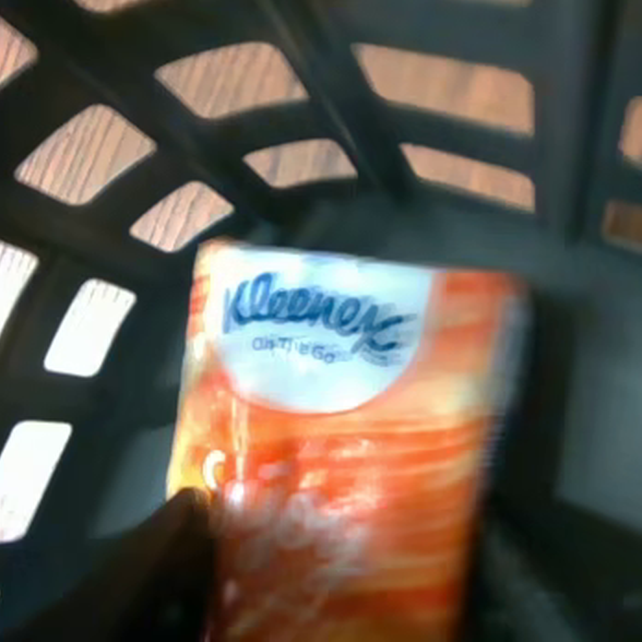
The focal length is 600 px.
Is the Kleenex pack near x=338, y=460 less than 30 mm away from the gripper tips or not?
yes

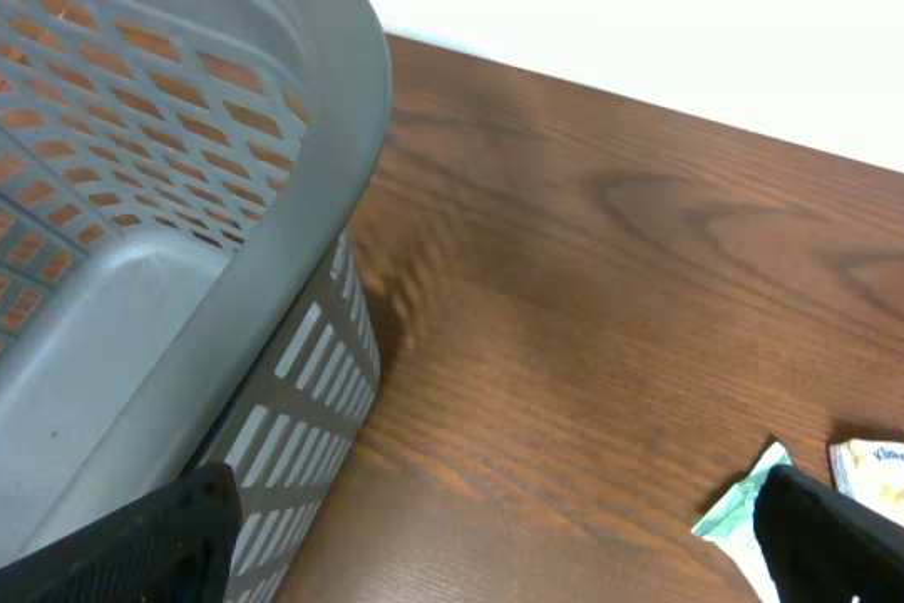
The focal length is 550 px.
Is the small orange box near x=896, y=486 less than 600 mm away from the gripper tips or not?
yes

